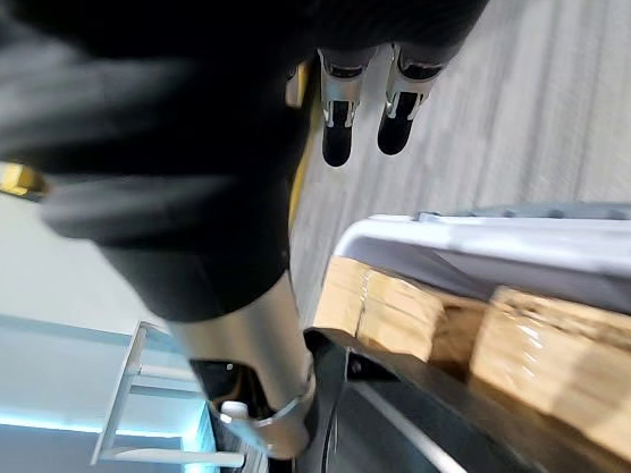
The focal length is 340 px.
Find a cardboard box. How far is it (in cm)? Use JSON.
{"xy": [596, 370], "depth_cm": 12.9}
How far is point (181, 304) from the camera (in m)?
0.07
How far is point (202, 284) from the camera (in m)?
0.06
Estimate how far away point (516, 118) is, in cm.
81.7
